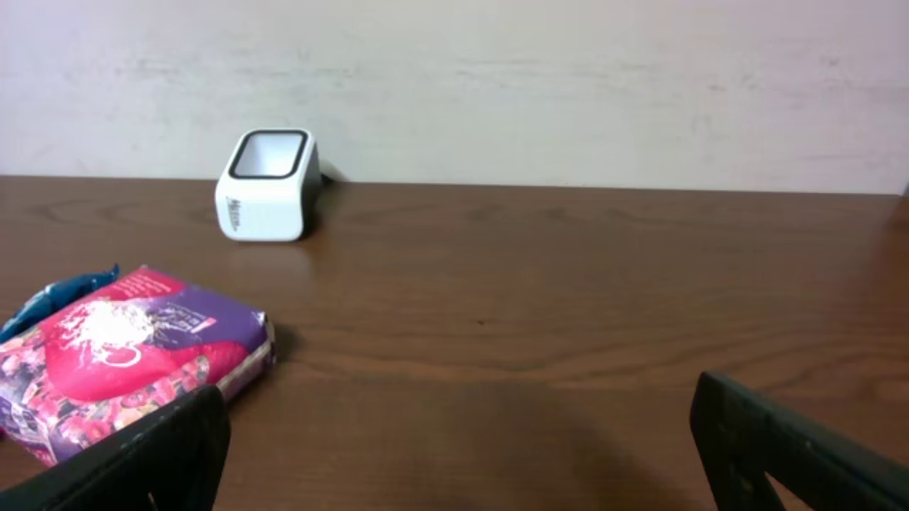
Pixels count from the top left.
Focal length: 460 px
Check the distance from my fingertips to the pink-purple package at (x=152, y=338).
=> The separation between the fingertips and the pink-purple package at (x=152, y=338) measures 24.4 cm.
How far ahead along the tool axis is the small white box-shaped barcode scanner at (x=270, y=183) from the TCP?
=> The approach depth from the fingertips to the small white box-shaped barcode scanner at (x=270, y=183) is about 37.6 cm.
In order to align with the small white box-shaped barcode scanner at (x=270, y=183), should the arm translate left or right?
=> Compared with the jaws, the small white box-shaped barcode scanner at (x=270, y=183) is off to the left.
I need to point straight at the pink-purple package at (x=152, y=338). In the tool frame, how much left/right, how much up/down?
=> To center the pink-purple package at (x=152, y=338) on the tool axis, the gripper moves 17.4 cm left and 8.4 cm down.
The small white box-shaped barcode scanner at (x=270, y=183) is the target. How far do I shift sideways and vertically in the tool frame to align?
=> The in-plane displacement from the gripper axis to the small white box-shaped barcode scanner at (x=270, y=183) amounts to 18.3 cm left and 5.7 cm down.
